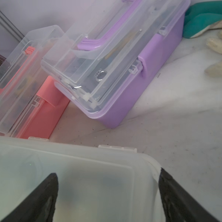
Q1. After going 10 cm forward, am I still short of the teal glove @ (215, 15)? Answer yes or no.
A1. Yes

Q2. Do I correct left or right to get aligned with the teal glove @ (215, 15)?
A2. Right!

